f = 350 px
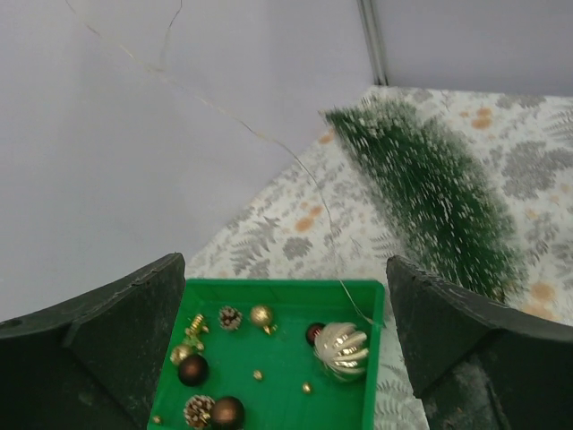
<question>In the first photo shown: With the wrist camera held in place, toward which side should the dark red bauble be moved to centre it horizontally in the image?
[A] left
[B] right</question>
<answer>B</answer>
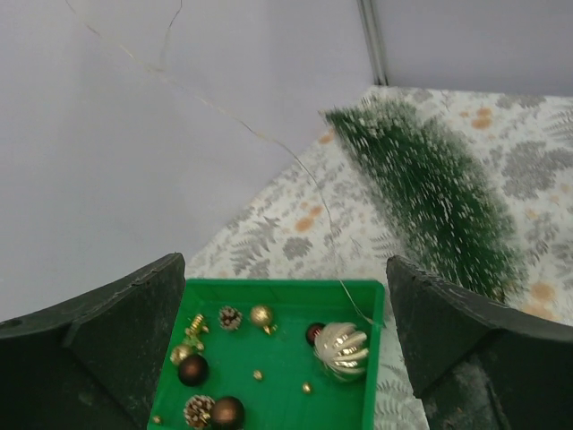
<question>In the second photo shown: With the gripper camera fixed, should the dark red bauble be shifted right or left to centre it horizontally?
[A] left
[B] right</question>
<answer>B</answer>
